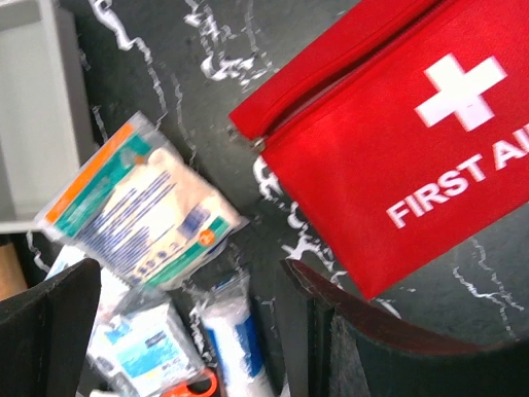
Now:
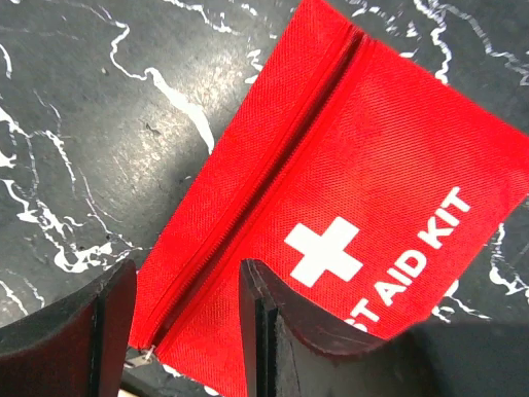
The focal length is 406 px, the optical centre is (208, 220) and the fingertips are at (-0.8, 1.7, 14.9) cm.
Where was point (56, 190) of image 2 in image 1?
[223, 0]
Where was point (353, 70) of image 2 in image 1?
out of view
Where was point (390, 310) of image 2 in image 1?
[498, 174]
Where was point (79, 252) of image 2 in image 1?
[224, 61]
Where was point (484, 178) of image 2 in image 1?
out of view
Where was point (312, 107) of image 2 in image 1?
out of view
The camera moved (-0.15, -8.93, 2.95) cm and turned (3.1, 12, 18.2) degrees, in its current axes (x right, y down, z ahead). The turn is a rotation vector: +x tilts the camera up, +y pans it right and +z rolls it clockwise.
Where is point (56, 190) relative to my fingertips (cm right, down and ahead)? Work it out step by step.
Match in image 1: (223, 0)
Lens distortion: small
With the camera's turn undone = (223, 0) rotated by (-3.1, -12, -18.2) degrees = (72, 41)
Disparity in y = 41 − 190 = -149 px
Pixels from centre = 41 − 220 = -179 px
Depth = (focal length × move down − pixels from centre × move ahead) / disparity = (406 × (-8.93) − (-179) × 2.95) / (-149) = (-3625.58 − (-528.05)) / (-149) = -3097.53 / (-149) = 20.8 cm
Right of the camera = (x − centre x) × depth / focal length = (56 − 208) × 20.8 / 406 = -7.8 cm
Down from the camera = (y − centre y) × depth / focal length = (190 − 220) × 20.8 / 406 = -1.5 cm
Offset = (right, down, depth) − fingertips = (-7.8, -1.5, 20.8) − (-0.8, 1.7, 14.9) = (-7.0, -3.2, 5.9) cm
If I closed now, would that point be between the fingertips? no
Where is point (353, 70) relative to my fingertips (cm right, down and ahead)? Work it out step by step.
Match in image 1: out of view, so can't triangulate
Estimated depth ≈ 17.3 cm
Right of the camera = (x − centre x) × depth / focal length = (353 − 208) × 17.3 / 406 = 6.2 cm
Down from the camera = (y − centre y) × depth / focal length = (70 − 220) × 17.3 / 406 = -6.4 cm
Offset = (right, down, depth) − fingertips = (6.2, -6.4, 17.3) − (-0.8, 1.7, 14.9) = (7.0, -8.1, 2.4) cm
If I closed now, would that point be between the fingertips? no
